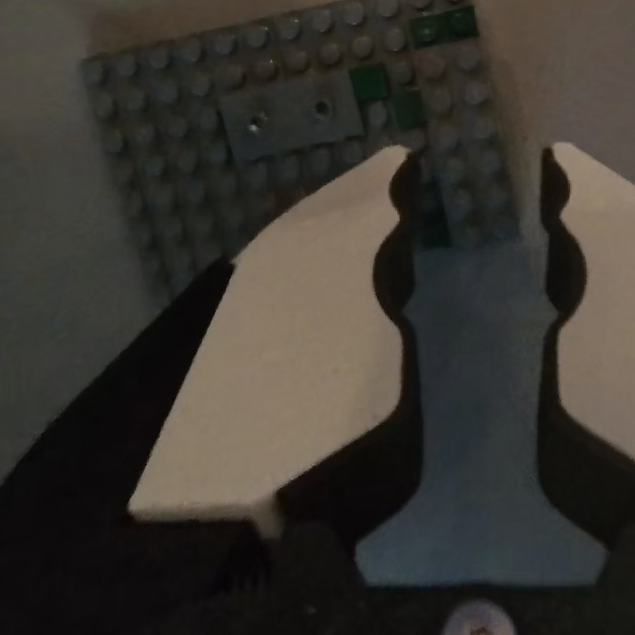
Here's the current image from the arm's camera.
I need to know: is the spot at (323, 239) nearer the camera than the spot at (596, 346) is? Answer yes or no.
No

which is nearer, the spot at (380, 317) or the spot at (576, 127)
spot at (380, 317)

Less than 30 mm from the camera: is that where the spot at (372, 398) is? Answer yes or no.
No

